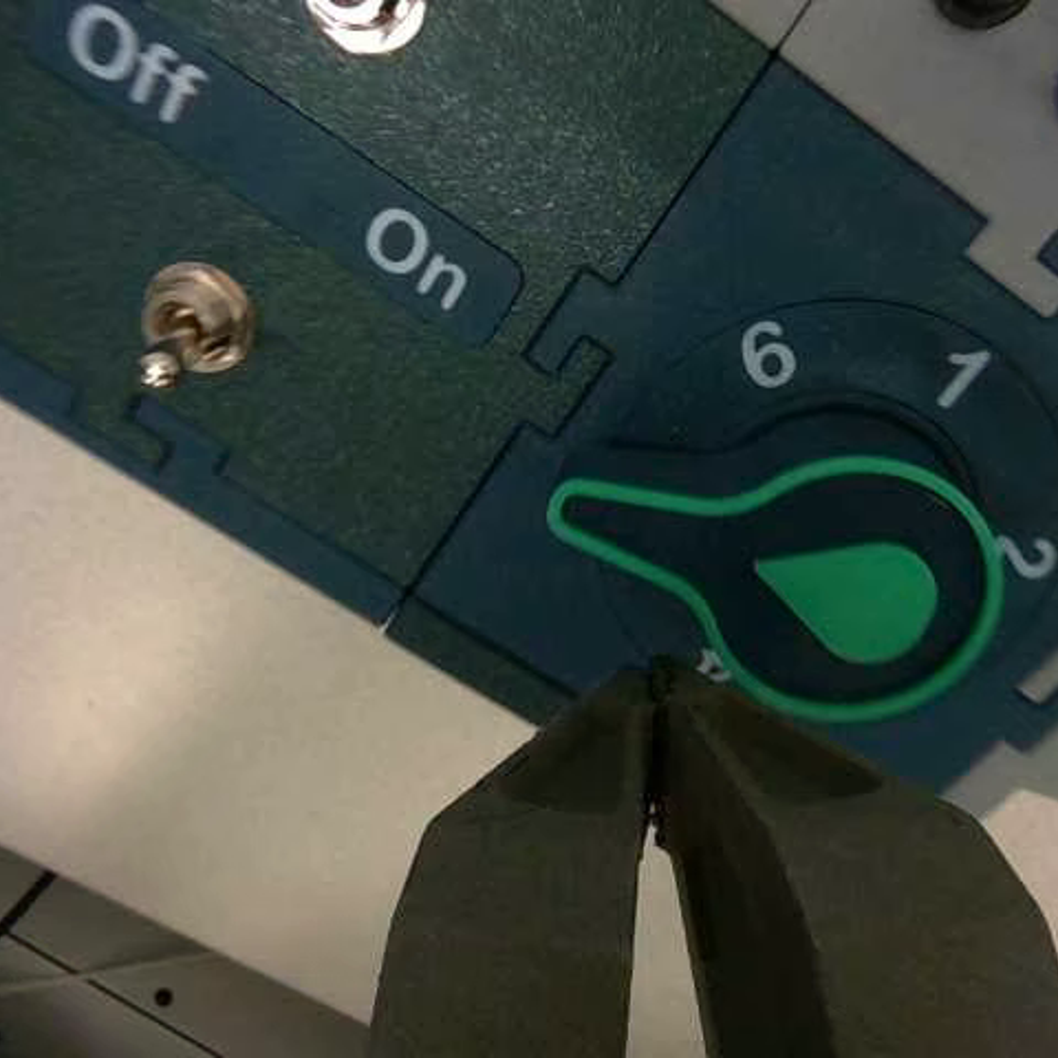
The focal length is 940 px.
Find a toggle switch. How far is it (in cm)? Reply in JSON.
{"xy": [197, 322], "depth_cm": 13.8}
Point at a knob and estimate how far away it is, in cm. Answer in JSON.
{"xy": [814, 587], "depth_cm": 12.9}
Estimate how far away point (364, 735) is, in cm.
28.2
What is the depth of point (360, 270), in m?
0.137
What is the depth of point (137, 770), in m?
0.295
